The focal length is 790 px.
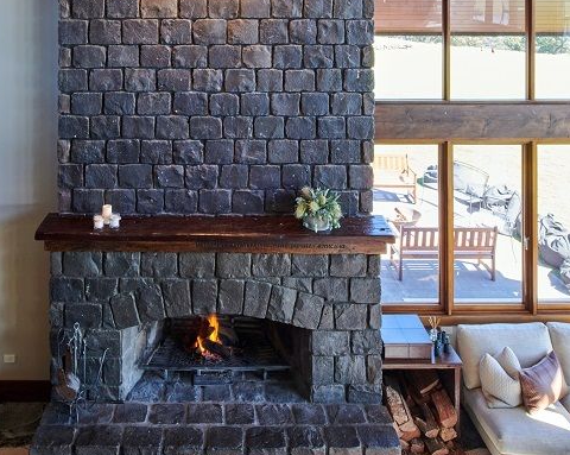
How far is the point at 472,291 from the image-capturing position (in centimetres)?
720

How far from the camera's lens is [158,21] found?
19.5 ft

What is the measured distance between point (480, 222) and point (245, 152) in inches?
92.0

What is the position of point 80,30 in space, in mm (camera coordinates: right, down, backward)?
(-1562, -1504, -5898)

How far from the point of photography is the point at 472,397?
649cm

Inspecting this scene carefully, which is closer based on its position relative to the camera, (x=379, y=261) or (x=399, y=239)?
(x=379, y=261)

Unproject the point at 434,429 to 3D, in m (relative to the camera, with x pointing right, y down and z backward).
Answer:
(1.16, 1.58, -6.31)

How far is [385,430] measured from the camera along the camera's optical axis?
18.9 ft

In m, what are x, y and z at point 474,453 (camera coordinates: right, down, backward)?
(1.43, 1.72, -6.18)

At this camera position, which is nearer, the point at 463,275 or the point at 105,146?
the point at 105,146

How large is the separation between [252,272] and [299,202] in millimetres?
626

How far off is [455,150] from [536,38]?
1.16 meters

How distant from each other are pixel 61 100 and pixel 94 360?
2001 mm

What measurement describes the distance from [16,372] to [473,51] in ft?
15.7

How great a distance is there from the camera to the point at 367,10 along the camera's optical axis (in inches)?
238

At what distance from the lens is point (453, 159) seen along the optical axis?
6977 millimetres

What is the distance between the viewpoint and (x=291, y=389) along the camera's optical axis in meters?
6.24

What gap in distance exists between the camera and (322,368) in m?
6.02

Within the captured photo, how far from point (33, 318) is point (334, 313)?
8.45 ft

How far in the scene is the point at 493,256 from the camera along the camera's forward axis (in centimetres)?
721
